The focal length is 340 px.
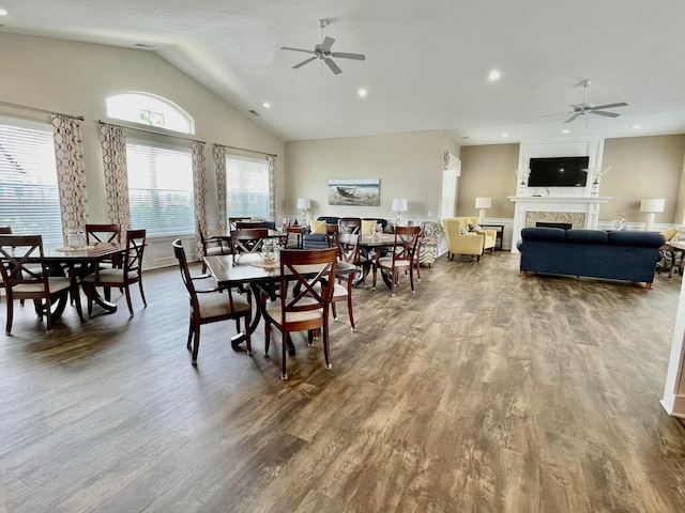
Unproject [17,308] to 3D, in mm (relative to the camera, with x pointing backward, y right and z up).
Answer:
(-4223, -4005, -640)

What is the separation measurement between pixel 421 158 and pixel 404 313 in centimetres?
524

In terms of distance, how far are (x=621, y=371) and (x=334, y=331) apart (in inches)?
98.4

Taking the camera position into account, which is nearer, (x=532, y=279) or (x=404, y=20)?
(x=404, y=20)

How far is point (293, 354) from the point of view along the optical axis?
3.06m

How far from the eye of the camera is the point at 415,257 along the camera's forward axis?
606cm

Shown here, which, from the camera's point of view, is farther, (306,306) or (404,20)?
(404,20)

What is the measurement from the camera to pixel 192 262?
7.39 meters

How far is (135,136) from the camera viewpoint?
6172 millimetres

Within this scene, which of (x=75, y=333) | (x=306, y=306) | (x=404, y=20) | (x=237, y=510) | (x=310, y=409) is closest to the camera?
(x=237, y=510)

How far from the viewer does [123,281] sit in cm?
387

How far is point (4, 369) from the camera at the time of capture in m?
2.71

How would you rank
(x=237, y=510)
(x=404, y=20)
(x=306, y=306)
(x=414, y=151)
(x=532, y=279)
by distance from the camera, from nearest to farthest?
(x=237, y=510), (x=306, y=306), (x=404, y=20), (x=532, y=279), (x=414, y=151)

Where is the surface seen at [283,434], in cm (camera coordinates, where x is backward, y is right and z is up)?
(-201, -35, -104)

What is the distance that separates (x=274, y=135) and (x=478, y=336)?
7908mm

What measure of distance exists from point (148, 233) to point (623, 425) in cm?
722

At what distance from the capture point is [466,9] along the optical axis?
4316 mm

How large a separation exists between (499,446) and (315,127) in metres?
8.22

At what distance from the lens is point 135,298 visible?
4.61m

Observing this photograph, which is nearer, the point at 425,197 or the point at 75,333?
the point at 75,333

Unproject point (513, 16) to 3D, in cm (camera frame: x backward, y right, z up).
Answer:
(-434, 217, 305)

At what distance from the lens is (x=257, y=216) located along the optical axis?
9.13 metres

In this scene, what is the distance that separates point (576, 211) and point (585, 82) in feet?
14.8
